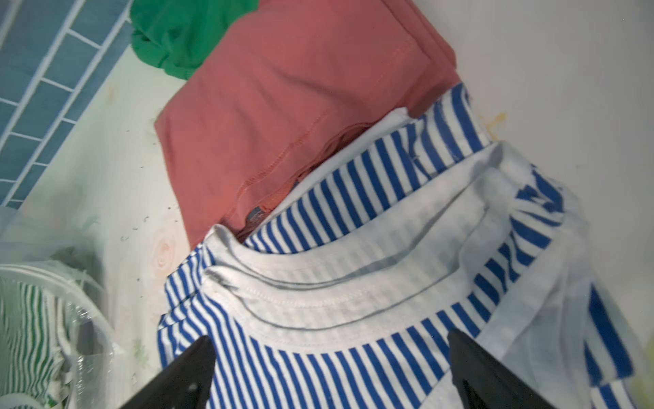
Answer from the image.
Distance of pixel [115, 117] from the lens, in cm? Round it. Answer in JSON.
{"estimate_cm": 34}
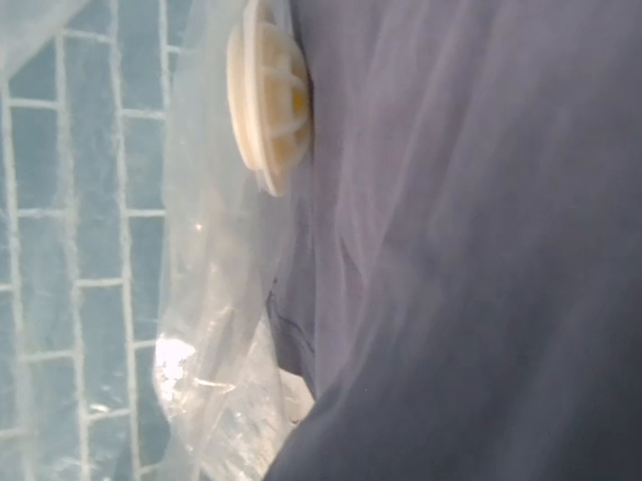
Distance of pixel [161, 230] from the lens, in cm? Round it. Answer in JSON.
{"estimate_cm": 52}
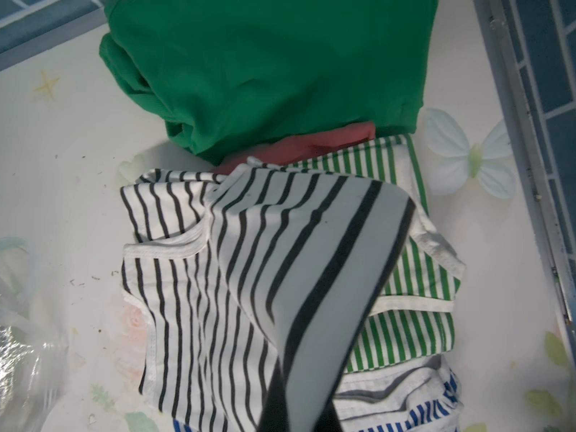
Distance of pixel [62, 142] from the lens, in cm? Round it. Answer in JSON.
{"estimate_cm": 30}
